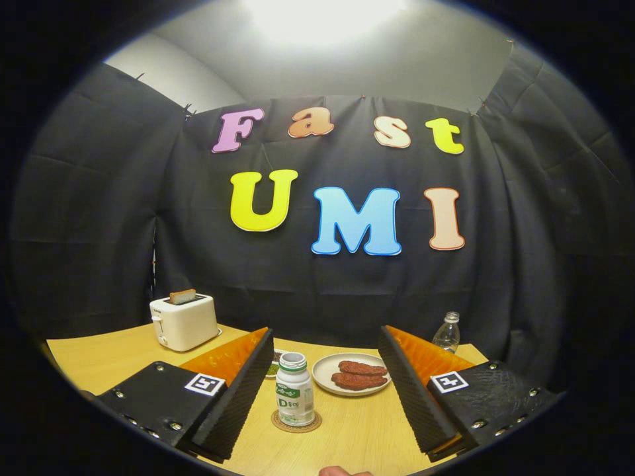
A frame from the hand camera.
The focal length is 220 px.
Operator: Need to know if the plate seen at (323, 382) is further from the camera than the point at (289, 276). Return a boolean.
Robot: False
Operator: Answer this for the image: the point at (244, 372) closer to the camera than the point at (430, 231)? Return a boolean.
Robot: True
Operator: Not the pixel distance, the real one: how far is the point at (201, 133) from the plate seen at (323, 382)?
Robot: 151.0 cm.
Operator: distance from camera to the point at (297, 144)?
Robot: 93.9 cm.
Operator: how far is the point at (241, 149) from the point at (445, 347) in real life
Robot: 121.7 cm.
